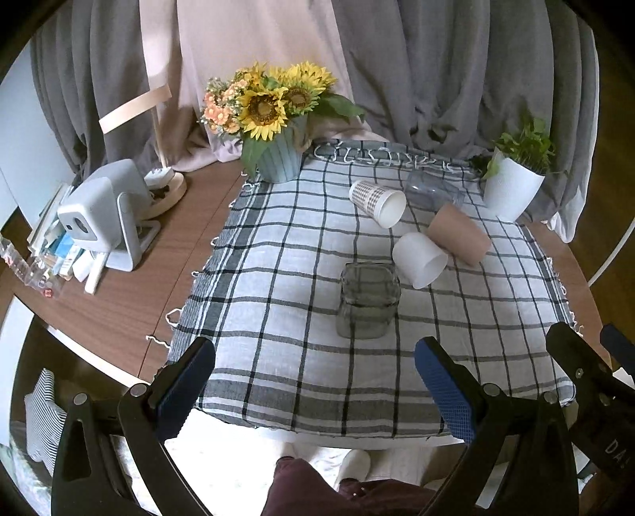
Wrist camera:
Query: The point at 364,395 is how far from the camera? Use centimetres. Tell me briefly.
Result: From the lens, the point at 364,395 is about 25.4 centimetres away.
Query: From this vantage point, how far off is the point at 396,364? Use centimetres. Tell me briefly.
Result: The point at 396,364 appears at a camera distance of 27.5 centimetres.
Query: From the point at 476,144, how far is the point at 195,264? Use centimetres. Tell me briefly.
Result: distance from the point at 476,144 to the point at 195,264 is roughly 77.6 centimetres
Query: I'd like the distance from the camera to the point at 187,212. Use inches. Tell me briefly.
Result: The depth of the point at 187,212 is 19.2 inches.
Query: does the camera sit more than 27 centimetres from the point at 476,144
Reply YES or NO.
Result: YES.
